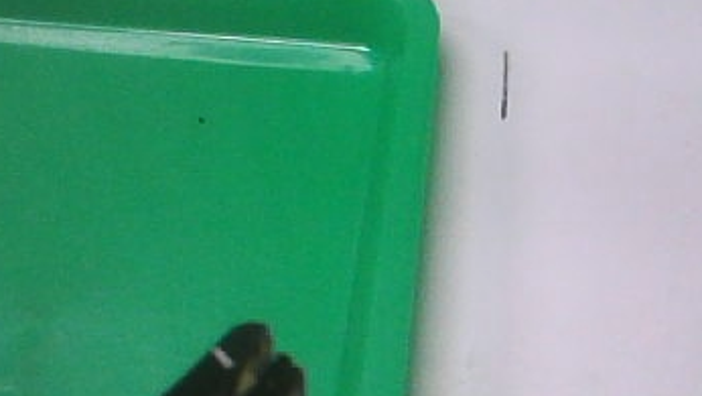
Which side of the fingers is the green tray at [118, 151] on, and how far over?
left: 14.8 cm

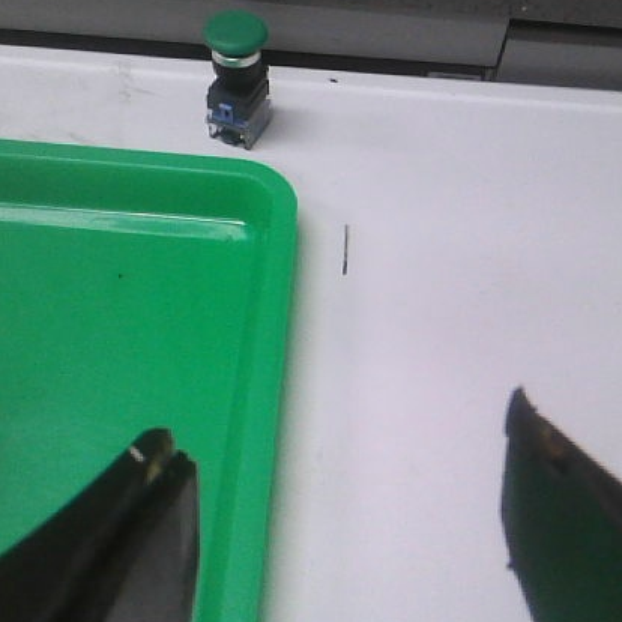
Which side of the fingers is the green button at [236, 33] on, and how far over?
left: 5.9 cm

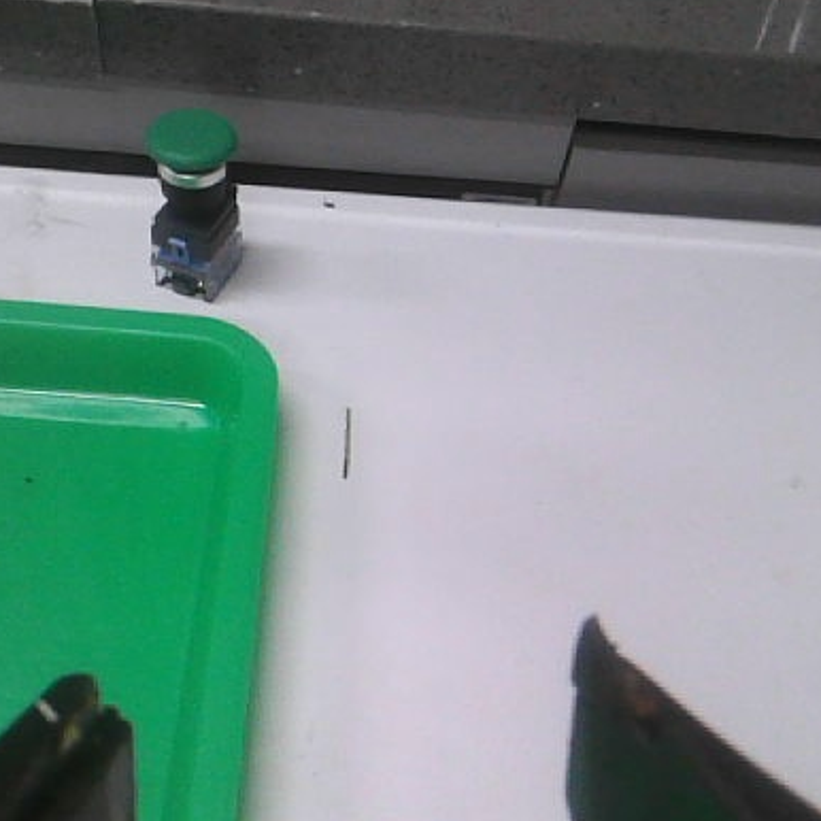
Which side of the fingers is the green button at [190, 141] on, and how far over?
left: 6.0 cm

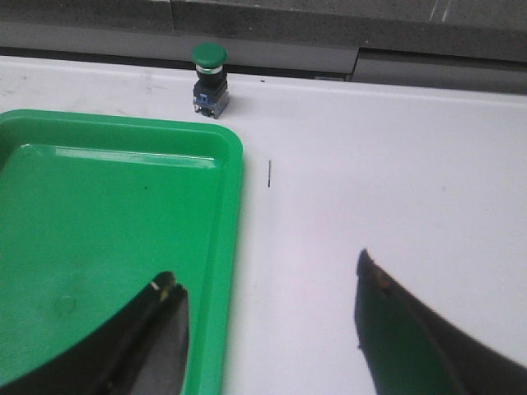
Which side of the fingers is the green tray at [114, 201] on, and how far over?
left: 14.6 cm

